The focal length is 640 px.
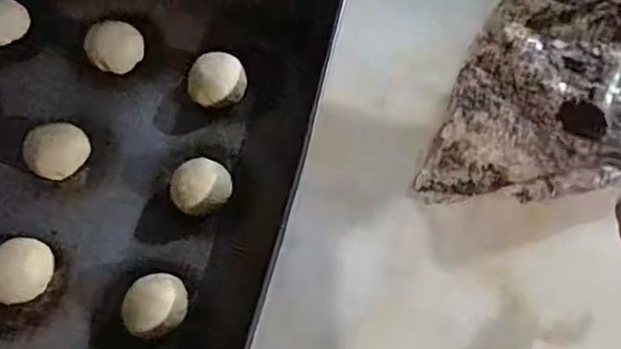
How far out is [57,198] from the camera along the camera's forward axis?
54.6 centimetres

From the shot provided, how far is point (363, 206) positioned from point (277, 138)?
3.98 inches

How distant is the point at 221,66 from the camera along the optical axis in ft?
1.915

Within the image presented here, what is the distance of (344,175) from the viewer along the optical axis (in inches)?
21.84

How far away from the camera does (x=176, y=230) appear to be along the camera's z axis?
54.5 centimetres

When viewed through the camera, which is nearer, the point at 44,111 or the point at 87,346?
the point at 87,346

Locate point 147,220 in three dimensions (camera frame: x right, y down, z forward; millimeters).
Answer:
(-140, 39, 547)

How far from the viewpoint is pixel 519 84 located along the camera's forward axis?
609mm

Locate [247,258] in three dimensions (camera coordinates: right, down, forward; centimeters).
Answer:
(-5.2, 6.9, 52.5)

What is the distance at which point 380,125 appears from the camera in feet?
1.911

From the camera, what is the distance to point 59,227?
535mm

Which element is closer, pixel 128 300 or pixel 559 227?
pixel 128 300

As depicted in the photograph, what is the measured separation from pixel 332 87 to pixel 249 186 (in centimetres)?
12.0

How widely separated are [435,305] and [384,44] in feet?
0.961

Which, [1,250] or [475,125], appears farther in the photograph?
[475,125]

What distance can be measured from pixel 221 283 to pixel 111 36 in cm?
25.5

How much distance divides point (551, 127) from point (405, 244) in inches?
7.16

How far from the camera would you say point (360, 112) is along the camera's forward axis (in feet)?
1.914

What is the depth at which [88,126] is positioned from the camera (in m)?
0.576

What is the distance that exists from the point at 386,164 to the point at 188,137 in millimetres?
182

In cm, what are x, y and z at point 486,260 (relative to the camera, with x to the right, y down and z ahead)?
(14.9, 7.3, 53.9)
